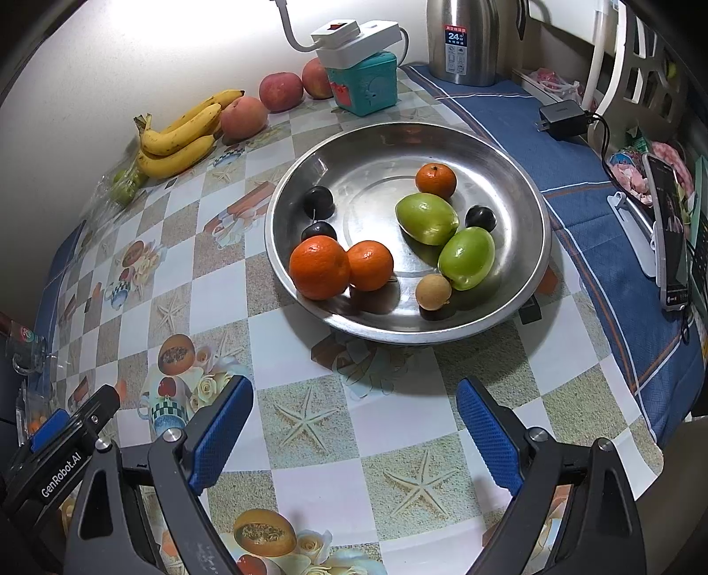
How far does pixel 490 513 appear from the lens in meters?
0.122

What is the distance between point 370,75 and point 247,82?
257 millimetres

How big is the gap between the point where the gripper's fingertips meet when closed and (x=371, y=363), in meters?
0.056

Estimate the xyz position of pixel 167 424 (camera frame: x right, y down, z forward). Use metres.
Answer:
(-0.170, 0.110, 0.188)

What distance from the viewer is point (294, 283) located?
166 mm

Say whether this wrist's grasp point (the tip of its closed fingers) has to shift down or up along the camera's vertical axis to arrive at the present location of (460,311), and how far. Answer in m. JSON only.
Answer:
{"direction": "up", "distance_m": 0.031}

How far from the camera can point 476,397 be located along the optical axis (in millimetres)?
90

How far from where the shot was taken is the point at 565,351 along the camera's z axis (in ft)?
0.514

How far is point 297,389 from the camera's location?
185 mm

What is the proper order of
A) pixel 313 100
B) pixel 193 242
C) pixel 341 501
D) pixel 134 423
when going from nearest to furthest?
pixel 341 501
pixel 134 423
pixel 193 242
pixel 313 100

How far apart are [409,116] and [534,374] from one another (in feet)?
1.077

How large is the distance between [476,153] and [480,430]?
0.248 m

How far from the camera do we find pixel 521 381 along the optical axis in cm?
15.8

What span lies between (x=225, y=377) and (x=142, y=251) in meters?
0.244

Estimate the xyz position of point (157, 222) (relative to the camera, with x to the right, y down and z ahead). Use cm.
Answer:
(-27.3, -11.4, 29.6)

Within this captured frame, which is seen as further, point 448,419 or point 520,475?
point 448,419

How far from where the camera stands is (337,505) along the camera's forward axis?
5.71 inches

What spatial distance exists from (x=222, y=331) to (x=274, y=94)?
1.199ft

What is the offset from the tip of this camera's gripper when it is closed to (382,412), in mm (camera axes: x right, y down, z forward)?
(19, 35, 40)

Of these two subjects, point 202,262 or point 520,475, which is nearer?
point 520,475

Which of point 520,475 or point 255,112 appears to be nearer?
point 520,475

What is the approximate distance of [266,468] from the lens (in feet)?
0.536

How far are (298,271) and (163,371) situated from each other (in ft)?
0.590

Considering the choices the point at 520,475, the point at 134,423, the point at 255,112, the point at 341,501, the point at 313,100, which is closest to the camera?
the point at 520,475

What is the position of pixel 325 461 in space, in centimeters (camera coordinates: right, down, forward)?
(-1.8, 10.6, 16.1)

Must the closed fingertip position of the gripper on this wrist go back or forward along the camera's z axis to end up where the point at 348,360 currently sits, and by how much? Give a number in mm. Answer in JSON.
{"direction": "forward", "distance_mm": 58}

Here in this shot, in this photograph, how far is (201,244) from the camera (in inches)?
10.21
